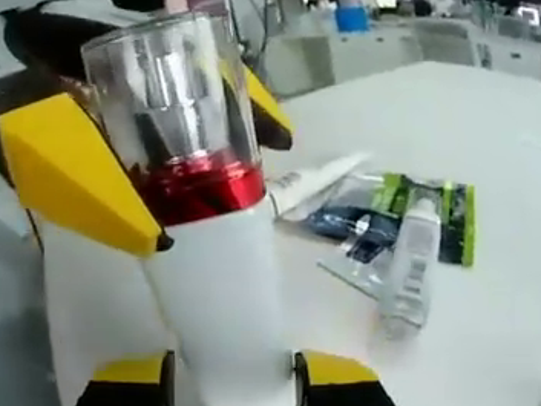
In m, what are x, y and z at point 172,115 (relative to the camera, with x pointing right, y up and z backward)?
(-0.021, 0.019, -0.066)

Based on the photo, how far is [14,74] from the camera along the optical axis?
0.066 metres

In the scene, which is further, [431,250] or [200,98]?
[431,250]

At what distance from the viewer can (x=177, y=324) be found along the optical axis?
0.087m

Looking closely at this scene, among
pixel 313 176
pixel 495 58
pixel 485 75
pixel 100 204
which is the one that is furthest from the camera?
pixel 495 58

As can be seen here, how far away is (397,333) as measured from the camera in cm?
16.1

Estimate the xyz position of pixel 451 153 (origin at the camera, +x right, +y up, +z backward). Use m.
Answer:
(0.220, 0.059, -0.347)

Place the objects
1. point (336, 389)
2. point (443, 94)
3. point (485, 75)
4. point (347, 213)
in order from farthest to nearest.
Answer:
1. point (485, 75)
2. point (443, 94)
3. point (347, 213)
4. point (336, 389)

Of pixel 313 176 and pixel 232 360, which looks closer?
pixel 232 360

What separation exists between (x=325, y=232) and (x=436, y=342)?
0.406ft

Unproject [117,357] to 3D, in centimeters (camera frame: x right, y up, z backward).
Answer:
(-9.7, -10.1, -17.7)

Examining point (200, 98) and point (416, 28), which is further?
point (416, 28)

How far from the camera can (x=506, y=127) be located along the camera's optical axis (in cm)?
39.4

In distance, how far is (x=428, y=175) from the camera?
1.027 ft

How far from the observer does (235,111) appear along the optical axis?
0.075m

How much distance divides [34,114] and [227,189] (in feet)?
0.164

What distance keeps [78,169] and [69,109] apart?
0.058 feet

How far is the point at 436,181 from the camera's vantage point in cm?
29.6

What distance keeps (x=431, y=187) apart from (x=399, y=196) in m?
0.041

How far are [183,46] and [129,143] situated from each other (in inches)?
0.98

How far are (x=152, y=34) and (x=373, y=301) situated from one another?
0.619 ft

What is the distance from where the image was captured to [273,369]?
3.64 inches

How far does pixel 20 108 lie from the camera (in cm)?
5.8
